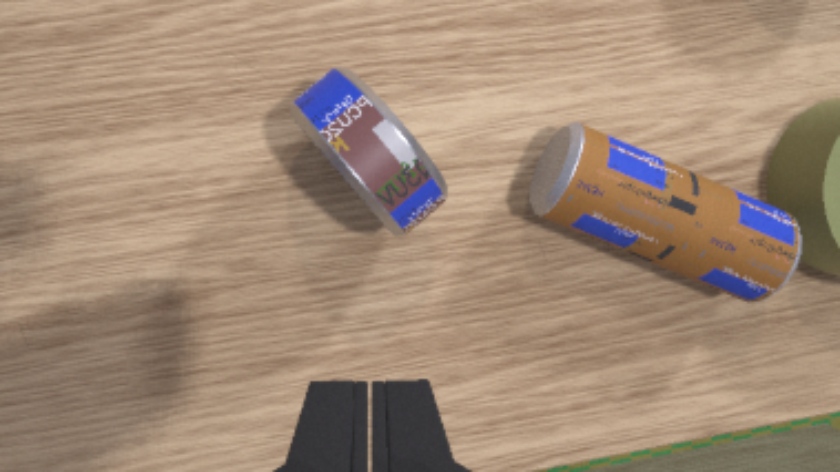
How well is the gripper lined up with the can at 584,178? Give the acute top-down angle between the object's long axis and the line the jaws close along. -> 23 degrees.
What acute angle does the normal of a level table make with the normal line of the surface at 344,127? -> 23 degrees.
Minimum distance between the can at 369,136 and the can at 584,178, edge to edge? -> 5 centimeters.
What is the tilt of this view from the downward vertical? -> 10 degrees.
